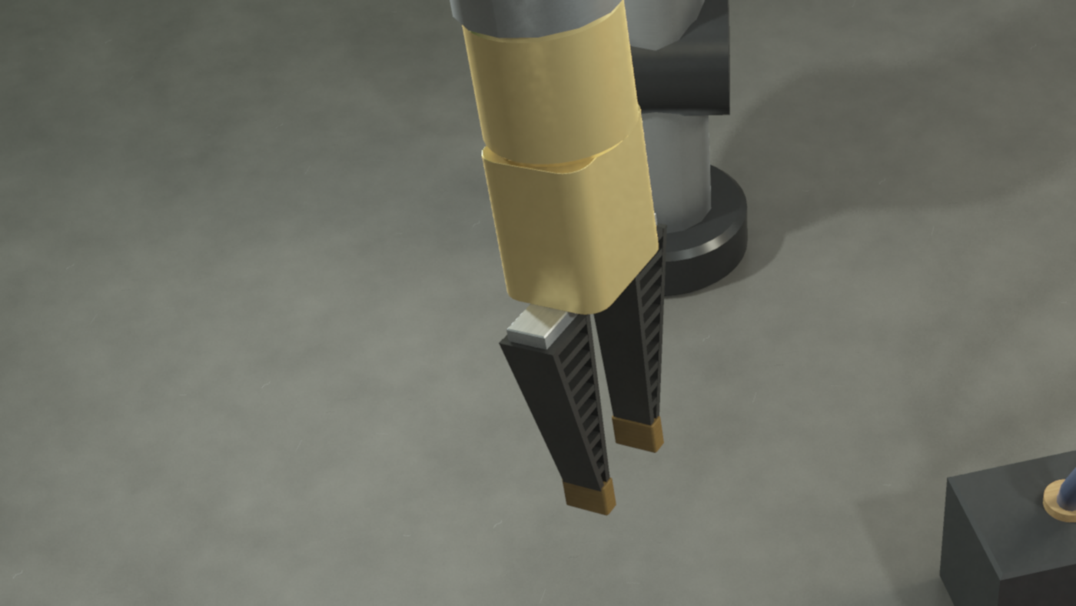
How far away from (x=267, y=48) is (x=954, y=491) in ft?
2.29

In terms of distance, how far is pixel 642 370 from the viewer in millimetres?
794

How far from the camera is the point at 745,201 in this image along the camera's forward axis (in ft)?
4.12

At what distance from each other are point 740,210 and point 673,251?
57 millimetres

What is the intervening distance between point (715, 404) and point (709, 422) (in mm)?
16

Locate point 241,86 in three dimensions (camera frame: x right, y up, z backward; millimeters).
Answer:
(-215, 157, -1453)

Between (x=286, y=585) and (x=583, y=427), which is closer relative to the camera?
(x=583, y=427)

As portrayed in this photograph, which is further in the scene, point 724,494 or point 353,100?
point 353,100

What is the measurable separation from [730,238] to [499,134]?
0.55 meters

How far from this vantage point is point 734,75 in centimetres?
141.4

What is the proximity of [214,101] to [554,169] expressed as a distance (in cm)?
78.7

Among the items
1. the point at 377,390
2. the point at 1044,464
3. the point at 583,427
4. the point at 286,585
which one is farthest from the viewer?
the point at 377,390

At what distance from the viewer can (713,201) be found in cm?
125.3

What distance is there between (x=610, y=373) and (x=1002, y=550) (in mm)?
267

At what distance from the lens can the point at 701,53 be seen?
113.8 centimetres

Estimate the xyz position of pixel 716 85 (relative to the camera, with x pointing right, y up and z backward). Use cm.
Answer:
(10.2, 12.4, -114.5)

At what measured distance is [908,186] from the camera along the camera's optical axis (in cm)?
130.4

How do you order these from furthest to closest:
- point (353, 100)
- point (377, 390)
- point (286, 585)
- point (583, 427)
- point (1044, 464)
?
1. point (353, 100)
2. point (377, 390)
3. point (286, 585)
4. point (1044, 464)
5. point (583, 427)

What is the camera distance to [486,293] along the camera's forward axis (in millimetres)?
1257

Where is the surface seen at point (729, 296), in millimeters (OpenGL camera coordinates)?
(118, 4, -1237)

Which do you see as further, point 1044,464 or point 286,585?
point 286,585

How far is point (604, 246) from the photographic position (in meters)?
0.72

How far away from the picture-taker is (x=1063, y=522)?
0.97 metres
